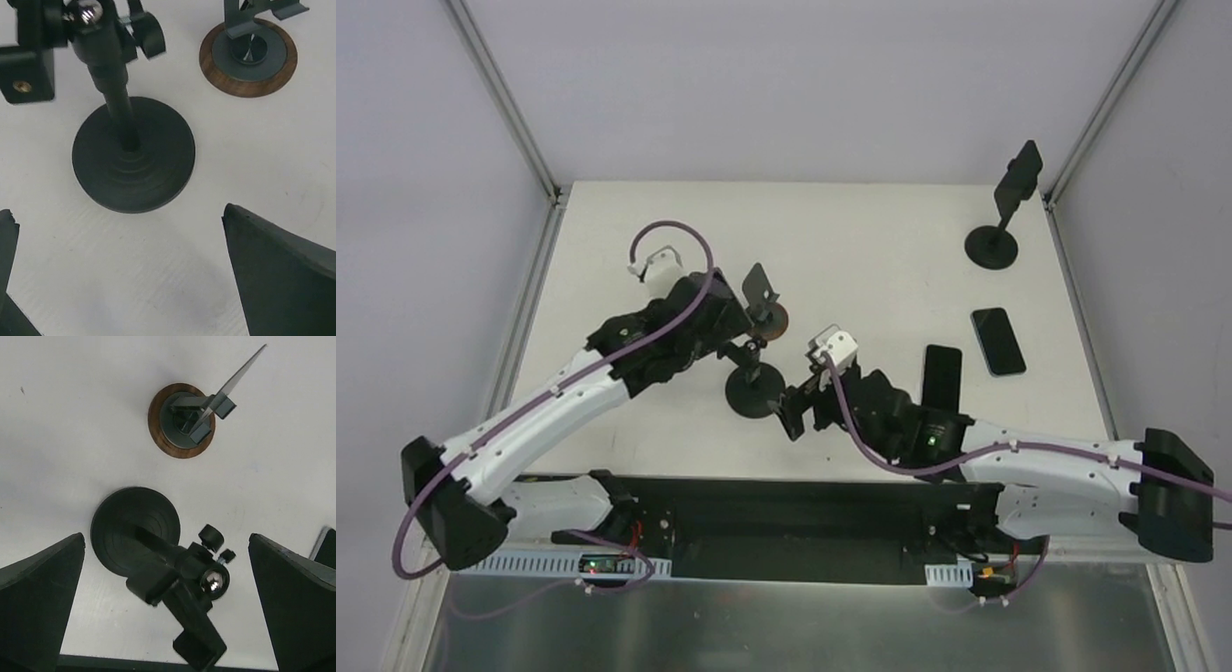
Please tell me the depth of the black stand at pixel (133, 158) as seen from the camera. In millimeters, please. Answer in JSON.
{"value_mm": 314}

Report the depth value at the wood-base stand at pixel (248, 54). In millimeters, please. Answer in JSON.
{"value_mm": 352}

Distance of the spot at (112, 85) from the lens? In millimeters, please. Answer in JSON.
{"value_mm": 213}

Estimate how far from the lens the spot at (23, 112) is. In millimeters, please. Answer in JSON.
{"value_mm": 349}

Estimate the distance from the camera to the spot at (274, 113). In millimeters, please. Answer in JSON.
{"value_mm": 346}

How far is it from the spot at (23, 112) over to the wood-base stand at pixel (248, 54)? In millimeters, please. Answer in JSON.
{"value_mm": 228}

